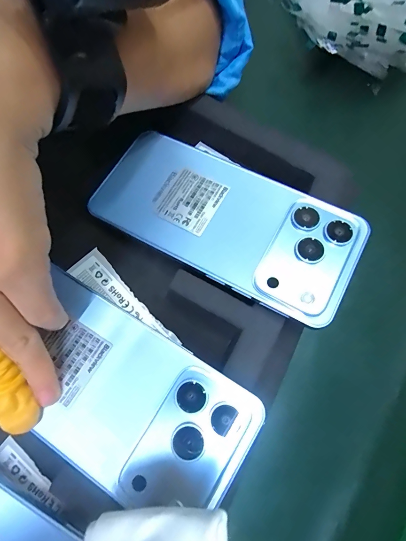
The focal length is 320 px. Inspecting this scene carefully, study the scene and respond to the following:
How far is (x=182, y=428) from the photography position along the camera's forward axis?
0.155 metres

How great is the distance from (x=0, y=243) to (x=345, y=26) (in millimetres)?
326

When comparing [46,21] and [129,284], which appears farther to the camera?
[129,284]

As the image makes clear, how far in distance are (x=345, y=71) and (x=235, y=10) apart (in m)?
0.150

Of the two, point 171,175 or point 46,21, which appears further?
point 171,175

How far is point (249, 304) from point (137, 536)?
0.116m

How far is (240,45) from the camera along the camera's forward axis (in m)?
0.219

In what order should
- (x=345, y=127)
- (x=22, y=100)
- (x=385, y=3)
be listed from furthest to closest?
(x=345, y=127), (x=385, y=3), (x=22, y=100)

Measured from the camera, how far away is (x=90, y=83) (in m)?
0.134

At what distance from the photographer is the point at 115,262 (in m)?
0.205

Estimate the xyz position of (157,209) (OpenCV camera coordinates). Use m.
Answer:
(-0.028, -0.038, 0.199)

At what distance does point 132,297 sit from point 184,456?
0.309 ft

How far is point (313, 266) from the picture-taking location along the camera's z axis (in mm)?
178

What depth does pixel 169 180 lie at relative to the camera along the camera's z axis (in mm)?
206

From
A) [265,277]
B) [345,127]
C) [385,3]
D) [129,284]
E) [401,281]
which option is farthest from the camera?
[401,281]

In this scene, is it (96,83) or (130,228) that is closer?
(96,83)

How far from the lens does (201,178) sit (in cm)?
20.6

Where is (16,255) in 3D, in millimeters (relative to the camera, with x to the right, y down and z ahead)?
(-68, -5, 116)

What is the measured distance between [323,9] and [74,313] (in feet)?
1.105

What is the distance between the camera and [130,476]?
150 mm

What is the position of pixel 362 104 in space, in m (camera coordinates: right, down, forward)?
(0.152, -0.159, 0.306)

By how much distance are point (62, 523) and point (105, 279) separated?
0.126 metres

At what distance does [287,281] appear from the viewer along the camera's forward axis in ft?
0.579
